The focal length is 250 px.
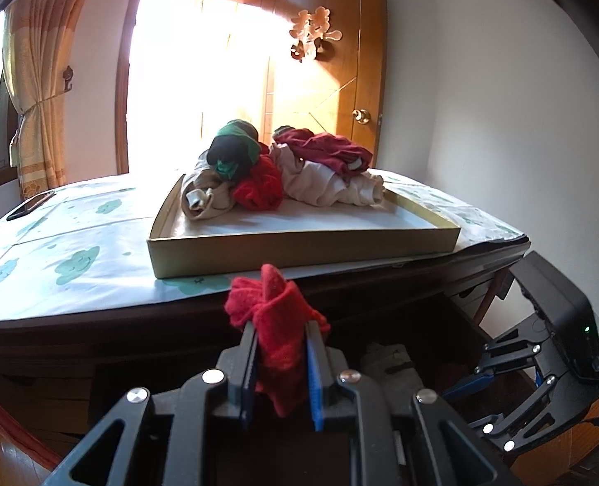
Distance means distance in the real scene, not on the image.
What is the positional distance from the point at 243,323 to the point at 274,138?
33.7cm

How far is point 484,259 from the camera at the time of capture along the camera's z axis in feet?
0.94

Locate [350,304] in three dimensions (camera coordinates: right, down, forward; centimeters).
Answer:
(4.1, 4.9, 19.5)

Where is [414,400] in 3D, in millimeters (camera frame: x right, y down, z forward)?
(36, 47, 61)

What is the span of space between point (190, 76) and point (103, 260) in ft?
4.42

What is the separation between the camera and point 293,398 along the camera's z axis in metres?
0.10

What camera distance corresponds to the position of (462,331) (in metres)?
0.26

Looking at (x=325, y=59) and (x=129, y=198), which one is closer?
(x=129, y=198)

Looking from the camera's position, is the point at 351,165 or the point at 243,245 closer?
the point at 243,245

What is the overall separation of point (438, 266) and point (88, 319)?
297mm

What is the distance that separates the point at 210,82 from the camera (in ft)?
3.84

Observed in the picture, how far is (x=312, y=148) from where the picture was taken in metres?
0.33

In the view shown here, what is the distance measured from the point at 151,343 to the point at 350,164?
0.29m

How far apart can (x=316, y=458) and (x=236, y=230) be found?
231 millimetres

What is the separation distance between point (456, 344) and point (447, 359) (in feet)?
0.09

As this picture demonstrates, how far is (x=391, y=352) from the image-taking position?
25.0 cm

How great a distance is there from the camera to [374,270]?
0.20 meters

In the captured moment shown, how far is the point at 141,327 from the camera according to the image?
0.12 metres

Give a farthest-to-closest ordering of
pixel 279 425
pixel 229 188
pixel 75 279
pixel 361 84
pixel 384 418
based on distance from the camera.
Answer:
pixel 361 84, pixel 229 188, pixel 279 425, pixel 75 279, pixel 384 418

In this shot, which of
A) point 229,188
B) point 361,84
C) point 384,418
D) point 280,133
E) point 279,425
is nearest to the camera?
point 384,418

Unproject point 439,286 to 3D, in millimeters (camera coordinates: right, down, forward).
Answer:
(162, 46, 256)

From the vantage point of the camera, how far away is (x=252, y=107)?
129.9cm

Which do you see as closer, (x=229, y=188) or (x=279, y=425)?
(x=279, y=425)
